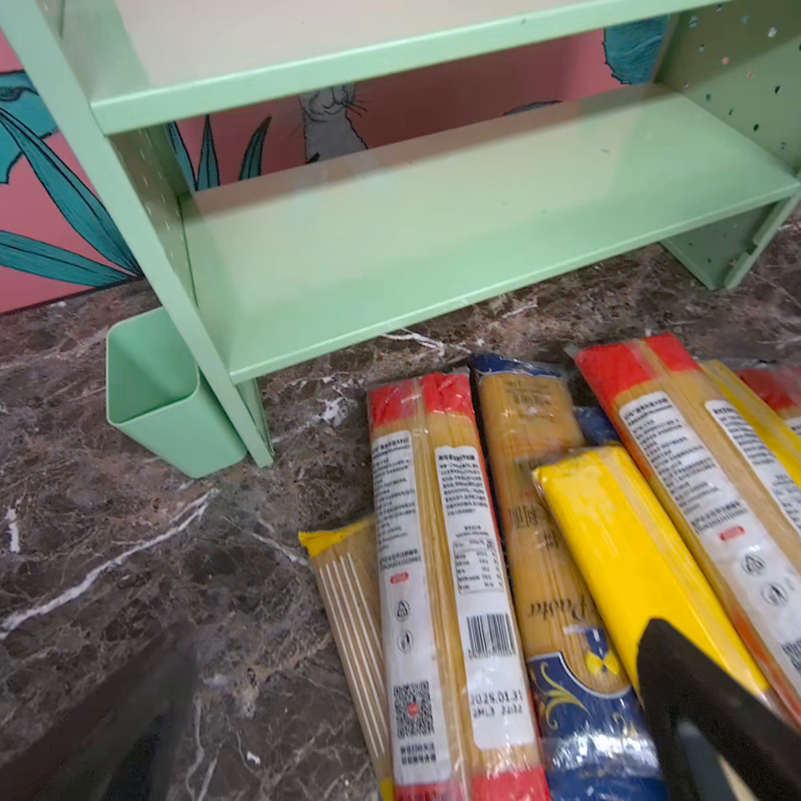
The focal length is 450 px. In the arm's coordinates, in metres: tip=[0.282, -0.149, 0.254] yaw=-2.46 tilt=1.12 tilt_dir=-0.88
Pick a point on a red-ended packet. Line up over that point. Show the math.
Red-ended packet: pixel (464, 735)
Going straight down, the gripper lands at: (414, 714)
Offset right in the image ≈ 0.026 m
Offset up in the image ≈ -0.009 m
Image right, in the arm's axes = (cos(yaw), sin(yaw)) = (cos(-2.46), sin(-2.46)) = (-0.777, -0.630)
Image up, in the arm's axes = (-sin(yaw), cos(yaw)) = (0.630, -0.777)
Move = offset right × image right + offset up × image up = 0.026 × (-0.777, -0.630) + (-0.009) × (0.630, -0.777) = (-0.026, -0.009) m
Target = tip + move = (0.282, -0.149) + (-0.026, -0.009) = (0.256, -0.158) m
Distance to move = √((-0.026)² + (-0.009)²) = 0.028 m
Already lined up (within 0.02 m)? 0.028 ≥ 0.02, so no
